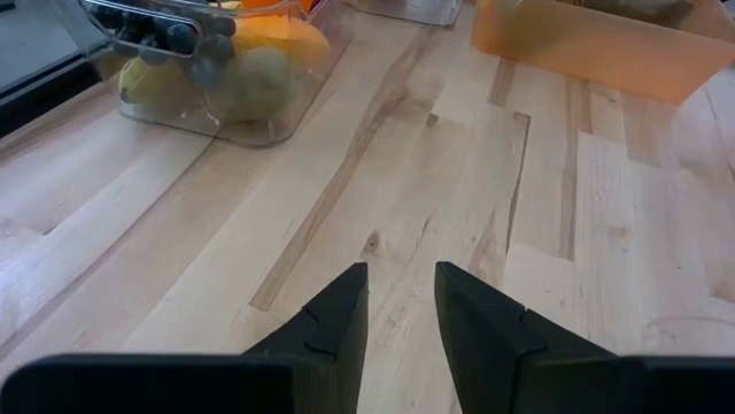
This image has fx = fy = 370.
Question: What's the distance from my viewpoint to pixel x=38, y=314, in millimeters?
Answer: 190

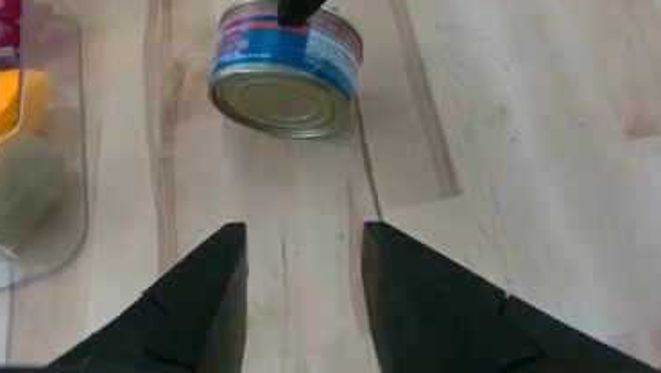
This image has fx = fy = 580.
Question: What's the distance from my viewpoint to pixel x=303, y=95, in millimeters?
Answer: 300

